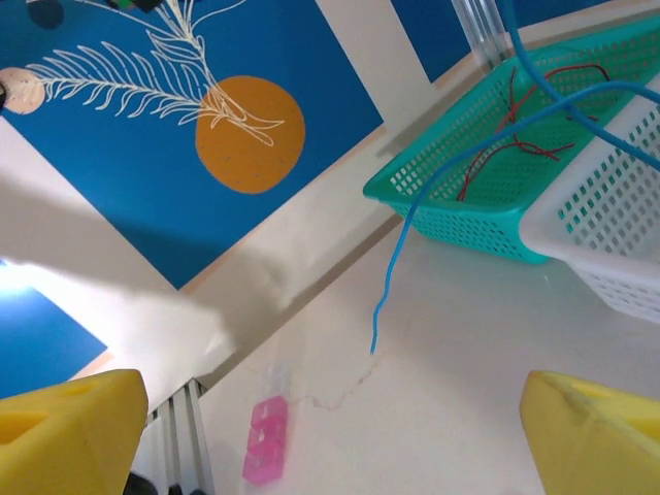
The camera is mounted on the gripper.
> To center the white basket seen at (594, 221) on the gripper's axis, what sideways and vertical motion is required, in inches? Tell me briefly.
Move 8.6 in right and 2.3 in down.
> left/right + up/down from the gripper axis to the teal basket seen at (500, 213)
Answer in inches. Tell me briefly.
Go 5.7 in right and 2.3 in down.
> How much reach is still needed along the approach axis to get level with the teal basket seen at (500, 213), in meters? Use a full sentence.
Along the gripper's pointing direction, the teal basket seen at (500, 213) lies ahead of the fingertips by 0.255 m.
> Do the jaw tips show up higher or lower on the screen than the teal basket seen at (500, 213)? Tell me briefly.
In the photo, the jaw tips appear lower than the teal basket seen at (500, 213).
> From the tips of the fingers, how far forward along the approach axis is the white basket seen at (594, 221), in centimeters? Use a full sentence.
The remaining forward travel before the fingers are even with the white basket seen at (594, 221) is 24.1 cm.
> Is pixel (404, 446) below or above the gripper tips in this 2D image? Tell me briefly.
Pixel (404, 446) appears below the gripper tips in the 2D image.
